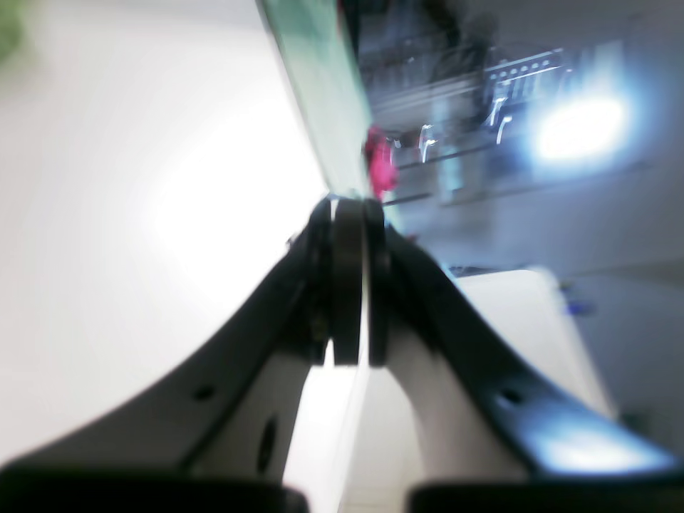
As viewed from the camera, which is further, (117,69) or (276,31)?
(276,31)

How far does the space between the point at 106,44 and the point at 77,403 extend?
0.321 meters

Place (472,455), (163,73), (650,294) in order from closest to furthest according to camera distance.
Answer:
1. (472,455)
2. (163,73)
3. (650,294)

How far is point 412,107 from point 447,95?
12.80 inches

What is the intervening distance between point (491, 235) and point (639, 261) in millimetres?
1167

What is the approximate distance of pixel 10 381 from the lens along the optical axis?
10.35 inches

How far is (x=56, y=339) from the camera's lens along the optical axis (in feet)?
0.969

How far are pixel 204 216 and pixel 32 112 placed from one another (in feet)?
0.656

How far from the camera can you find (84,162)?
337mm

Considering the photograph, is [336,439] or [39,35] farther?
[336,439]

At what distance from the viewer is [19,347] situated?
27.1cm

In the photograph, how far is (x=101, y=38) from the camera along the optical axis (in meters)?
0.369

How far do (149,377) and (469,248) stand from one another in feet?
11.422

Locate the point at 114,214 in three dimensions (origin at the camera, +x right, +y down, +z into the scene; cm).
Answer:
(-20.4, -3.7, 35.8)

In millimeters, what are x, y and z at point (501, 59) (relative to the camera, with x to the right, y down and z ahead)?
(1397, -1725, 3367)

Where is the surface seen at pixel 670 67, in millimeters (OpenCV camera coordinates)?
(2540, -1461, 2900)

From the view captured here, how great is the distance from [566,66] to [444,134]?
3.654 feet

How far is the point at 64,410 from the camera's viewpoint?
29.3 centimetres

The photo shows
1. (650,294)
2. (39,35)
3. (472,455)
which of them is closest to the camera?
(472,455)

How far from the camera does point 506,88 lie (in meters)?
3.378

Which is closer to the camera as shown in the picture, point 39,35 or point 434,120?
point 39,35

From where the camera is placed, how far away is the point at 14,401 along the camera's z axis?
26.3 centimetres

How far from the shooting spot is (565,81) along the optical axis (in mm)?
3224
